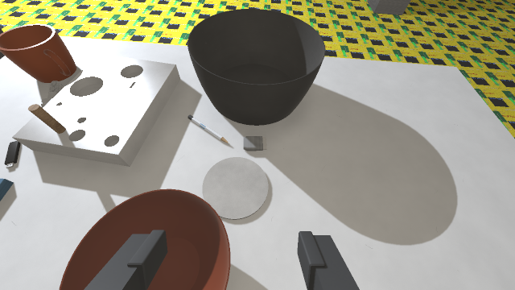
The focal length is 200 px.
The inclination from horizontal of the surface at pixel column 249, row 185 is 0°.
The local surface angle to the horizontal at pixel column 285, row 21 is 87°.
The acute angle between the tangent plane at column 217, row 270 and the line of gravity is 36°.
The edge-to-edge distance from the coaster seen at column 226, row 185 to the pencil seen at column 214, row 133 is 1.0 inches.
